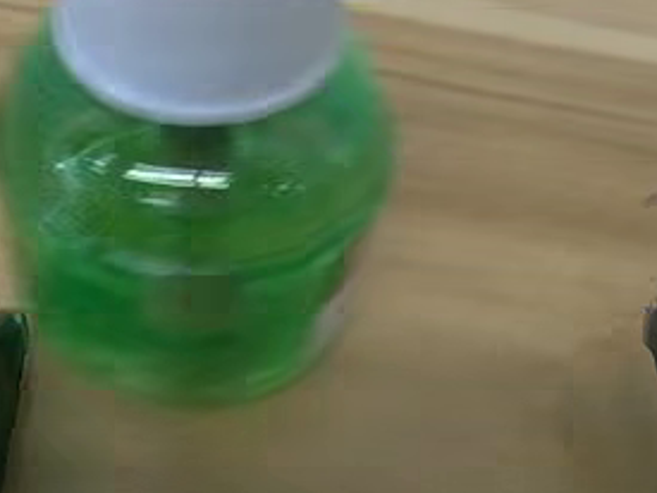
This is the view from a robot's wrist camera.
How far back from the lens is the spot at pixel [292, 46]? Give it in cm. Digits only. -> 7.6
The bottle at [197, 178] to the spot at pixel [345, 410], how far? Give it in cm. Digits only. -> 3.8
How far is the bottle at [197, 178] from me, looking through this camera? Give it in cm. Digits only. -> 8.0
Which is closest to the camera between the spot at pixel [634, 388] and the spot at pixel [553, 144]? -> spot at pixel [634, 388]
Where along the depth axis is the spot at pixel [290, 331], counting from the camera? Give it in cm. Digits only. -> 10.0
